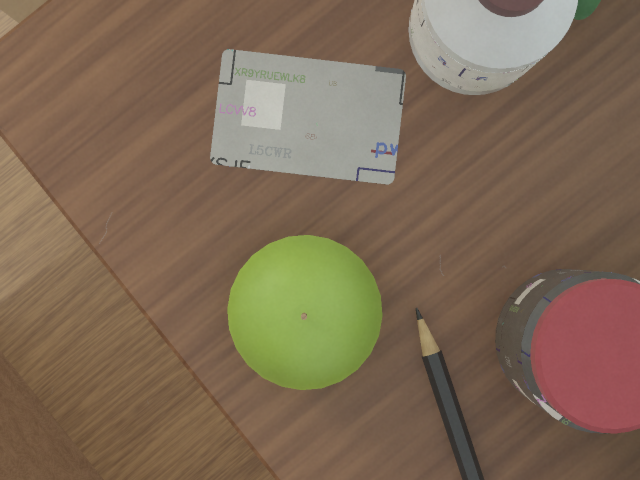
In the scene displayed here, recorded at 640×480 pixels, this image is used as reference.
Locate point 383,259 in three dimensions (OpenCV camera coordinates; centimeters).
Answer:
(3.0, 0.9, 60.0)

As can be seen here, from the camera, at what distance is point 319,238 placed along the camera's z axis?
561 mm

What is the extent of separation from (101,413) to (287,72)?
0.942 m

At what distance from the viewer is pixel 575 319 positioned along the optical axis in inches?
19.56

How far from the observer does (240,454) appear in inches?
57.85

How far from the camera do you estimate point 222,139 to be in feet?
1.966

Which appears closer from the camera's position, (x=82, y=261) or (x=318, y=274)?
(x=318, y=274)

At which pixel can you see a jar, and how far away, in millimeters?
[575,347], 497 millimeters

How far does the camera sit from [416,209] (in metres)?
0.600

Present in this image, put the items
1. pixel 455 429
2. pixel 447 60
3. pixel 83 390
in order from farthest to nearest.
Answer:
1. pixel 83 390
2. pixel 455 429
3. pixel 447 60

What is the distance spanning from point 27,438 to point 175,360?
8.22 inches

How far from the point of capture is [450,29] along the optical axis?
506 millimetres

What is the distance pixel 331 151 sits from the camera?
1.966ft

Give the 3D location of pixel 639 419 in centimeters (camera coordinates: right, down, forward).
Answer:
(12.3, 6.9, 49.6)

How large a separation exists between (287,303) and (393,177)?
9.5 centimetres

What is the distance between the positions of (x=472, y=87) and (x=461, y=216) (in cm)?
6.3

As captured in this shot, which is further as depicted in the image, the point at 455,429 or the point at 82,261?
the point at 82,261

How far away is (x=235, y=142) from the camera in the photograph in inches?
23.59
